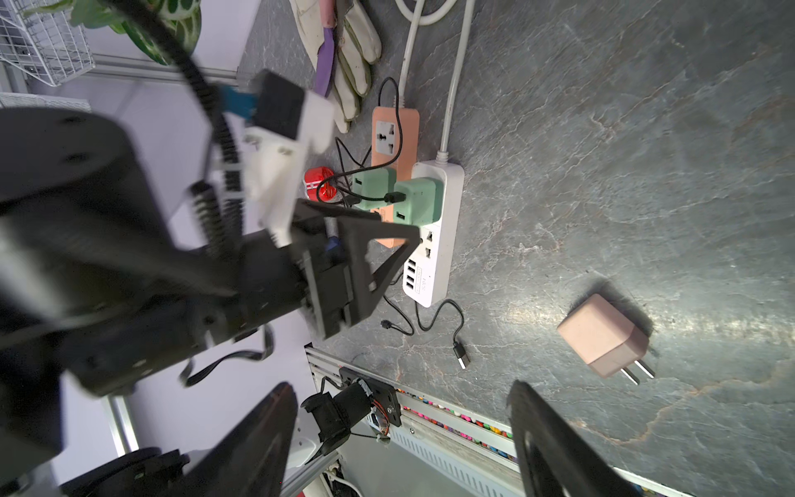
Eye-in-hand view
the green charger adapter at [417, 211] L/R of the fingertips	Right
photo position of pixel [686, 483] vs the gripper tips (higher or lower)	Lower
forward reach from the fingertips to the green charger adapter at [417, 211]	18.5 centimeters
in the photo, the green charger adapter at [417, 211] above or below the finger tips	Above
